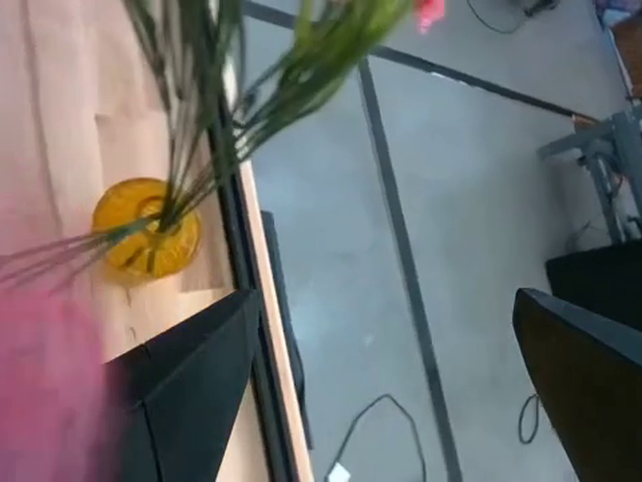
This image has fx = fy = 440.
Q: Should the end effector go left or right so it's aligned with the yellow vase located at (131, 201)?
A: left
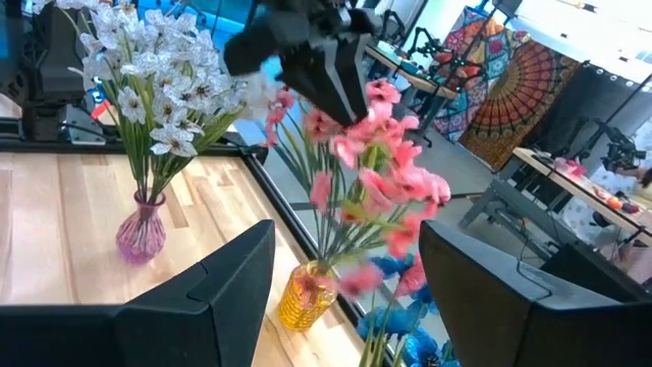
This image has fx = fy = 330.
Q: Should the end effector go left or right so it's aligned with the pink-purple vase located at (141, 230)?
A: left
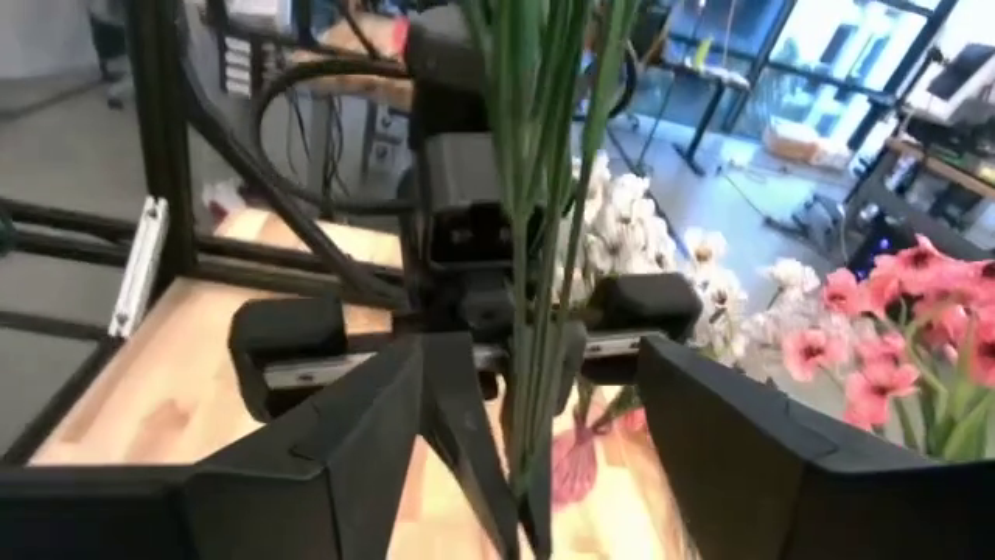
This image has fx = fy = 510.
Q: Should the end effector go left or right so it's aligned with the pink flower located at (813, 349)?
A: right
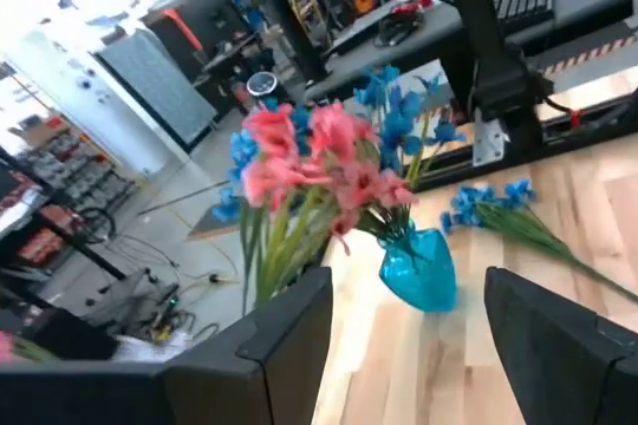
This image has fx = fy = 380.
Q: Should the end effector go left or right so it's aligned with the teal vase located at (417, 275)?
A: right
